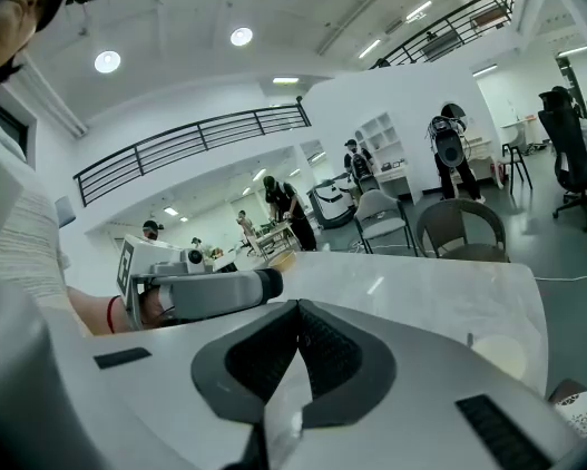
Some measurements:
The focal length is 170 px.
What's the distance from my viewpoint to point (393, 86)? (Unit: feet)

7.0 feet

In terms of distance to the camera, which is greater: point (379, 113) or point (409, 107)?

point (379, 113)

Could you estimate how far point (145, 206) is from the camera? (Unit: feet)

10.5 feet

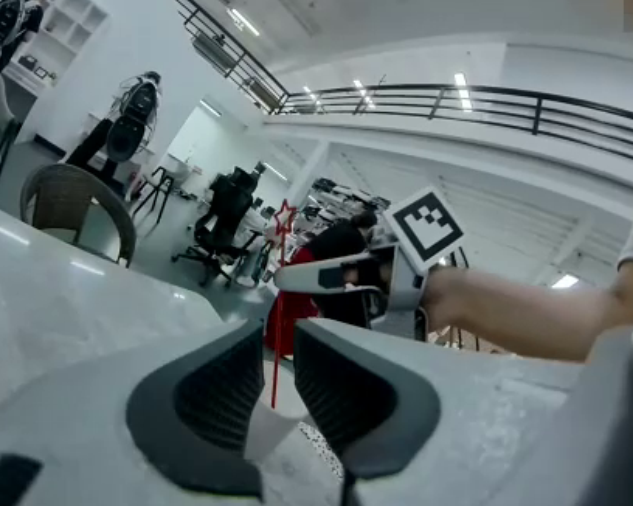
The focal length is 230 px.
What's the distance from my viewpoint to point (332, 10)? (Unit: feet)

12.0 feet

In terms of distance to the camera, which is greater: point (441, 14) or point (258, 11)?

point (258, 11)

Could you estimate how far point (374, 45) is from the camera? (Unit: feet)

13.3 feet

